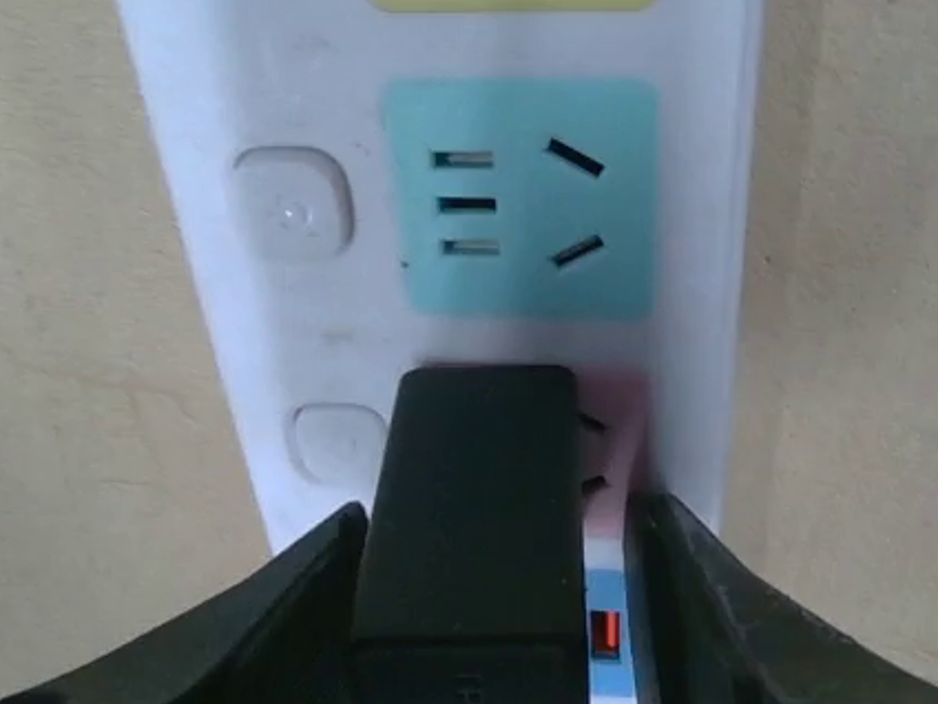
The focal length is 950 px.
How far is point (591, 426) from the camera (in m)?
0.142
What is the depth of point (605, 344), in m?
0.134
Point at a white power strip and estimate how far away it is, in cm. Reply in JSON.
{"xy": [456, 167], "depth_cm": 12.2}
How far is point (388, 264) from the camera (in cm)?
13.0
